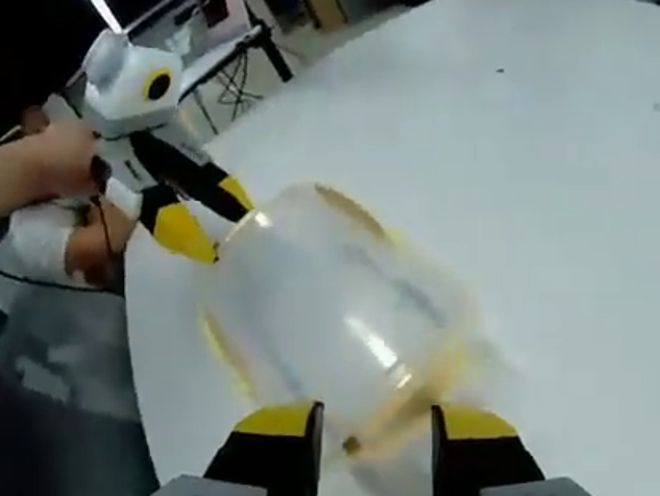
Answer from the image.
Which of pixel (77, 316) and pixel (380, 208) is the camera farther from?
Pixel (77, 316), by depth.

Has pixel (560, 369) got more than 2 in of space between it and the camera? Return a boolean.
true

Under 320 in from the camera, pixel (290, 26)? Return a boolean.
true

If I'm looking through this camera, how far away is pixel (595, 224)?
It's about 7.2 in away.

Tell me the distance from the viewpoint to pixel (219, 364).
Roughly 10.6 in from the viewpoint.

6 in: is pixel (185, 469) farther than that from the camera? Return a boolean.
true

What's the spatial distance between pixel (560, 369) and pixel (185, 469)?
11.1 in

